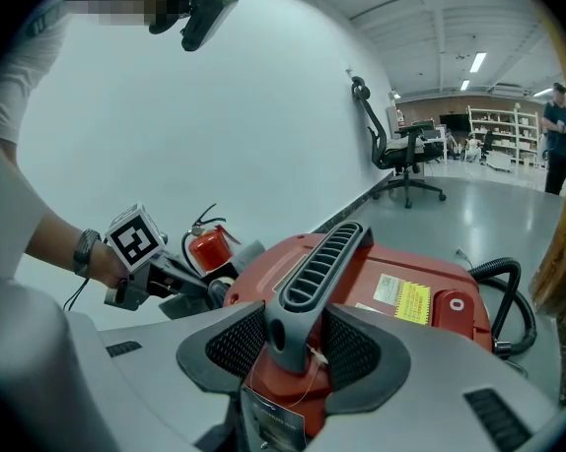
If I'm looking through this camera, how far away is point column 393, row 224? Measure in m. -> 0.878 m
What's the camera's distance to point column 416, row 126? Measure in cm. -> 69.2 cm
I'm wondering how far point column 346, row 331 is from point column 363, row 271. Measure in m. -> 0.073 m
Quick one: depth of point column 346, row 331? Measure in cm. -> 6.9 cm
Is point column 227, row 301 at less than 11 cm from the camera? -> No
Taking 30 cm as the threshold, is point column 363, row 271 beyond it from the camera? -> No
